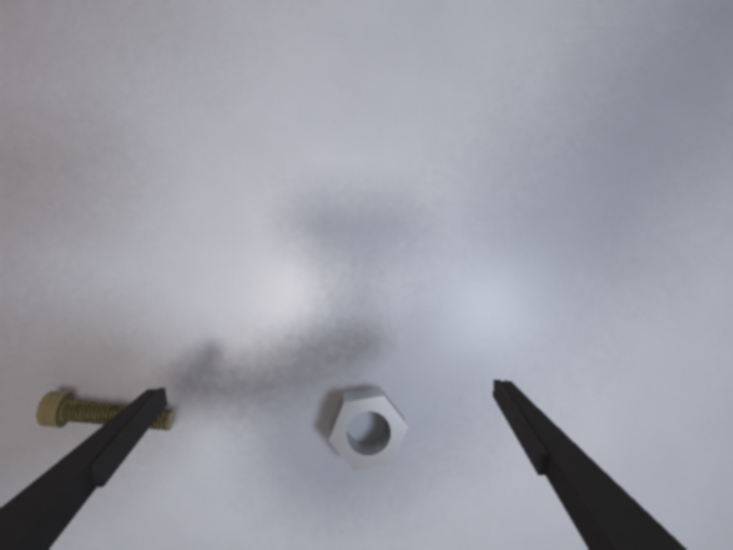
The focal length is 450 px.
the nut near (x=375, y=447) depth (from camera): 0.214 m
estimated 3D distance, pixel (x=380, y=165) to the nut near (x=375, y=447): 0.136 m
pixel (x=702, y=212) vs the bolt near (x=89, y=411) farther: pixel (x=702, y=212)
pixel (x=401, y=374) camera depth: 0.225 m
